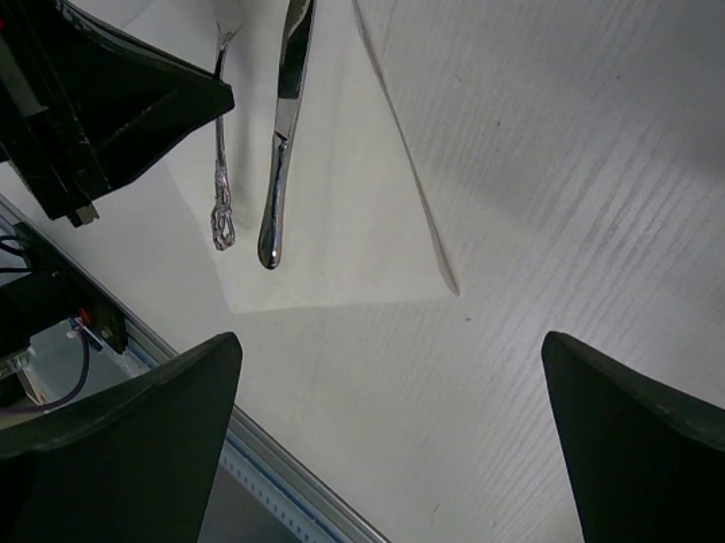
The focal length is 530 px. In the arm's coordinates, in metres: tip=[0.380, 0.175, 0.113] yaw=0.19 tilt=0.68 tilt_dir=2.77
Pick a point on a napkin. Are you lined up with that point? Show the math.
Napkin: at (359, 240)
Going straight down, the gripper lands at: (528, 223)
Offset right in the image ~ -0.094 m
Offset up in the image ~ -0.034 m
Image right, in the arm's axes = (cos(yaw), sin(yaw)) = (cos(0.19), sin(0.19)) = (0.982, 0.189)
Image up, in the arm's axes = (-sin(yaw), cos(yaw)) = (-0.189, 0.982)
Move = offset right * image right + offset up * image up = -0.094 * (0.982, 0.189) + (-0.034) * (-0.189, 0.982) = (-0.086, -0.051) m
Goal = tip + move = (0.380, 0.175) + (-0.086, -0.051) = (0.294, 0.124) m
Distance to move = sqrt((-0.086)**2 + (-0.051)**2) = 0.100 m
Lined up (within 0.02 m)? 0.100 >= 0.02, so no
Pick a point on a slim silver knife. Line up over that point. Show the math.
Slim silver knife: at (302, 4)
Going straight down, the gripper lands at: (528, 223)
Offset right in the image ~ -0.117 m
Offset up in the image ~ 0.079 m
Image right, in the arm's axes = (cos(yaw), sin(yaw)) = (cos(0.19), sin(0.19)) = (0.982, 0.189)
Image up, in the arm's axes = (-sin(yaw), cos(yaw)) = (-0.189, 0.982)
Move = offset right * image right + offset up * image up = -0.117 * (0.982, 0.189) + 0.079 * (-0.189, 0.982) = (-0.130, 0.055) m
Goal = tip + move = (0.380, 0.175) + (-0.130, 0.055) = (0.250, 0.230) m
Distance to move = sqrt((-0.130)**2 + 0.055**2) = 0.141 m
Lined up already (within 0.02 m)? 0.141 >= 0.02, so no
